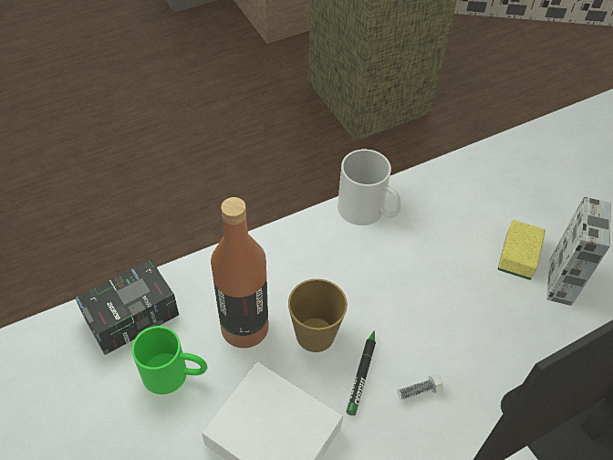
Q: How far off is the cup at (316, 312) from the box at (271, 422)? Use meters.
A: I get 0.204 metres.
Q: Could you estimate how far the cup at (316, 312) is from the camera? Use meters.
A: It's roughly 1.077 metres from the lens.
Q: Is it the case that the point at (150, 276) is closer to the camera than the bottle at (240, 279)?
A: no
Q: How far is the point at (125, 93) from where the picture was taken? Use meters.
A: Its depth is about 2.753 metres.
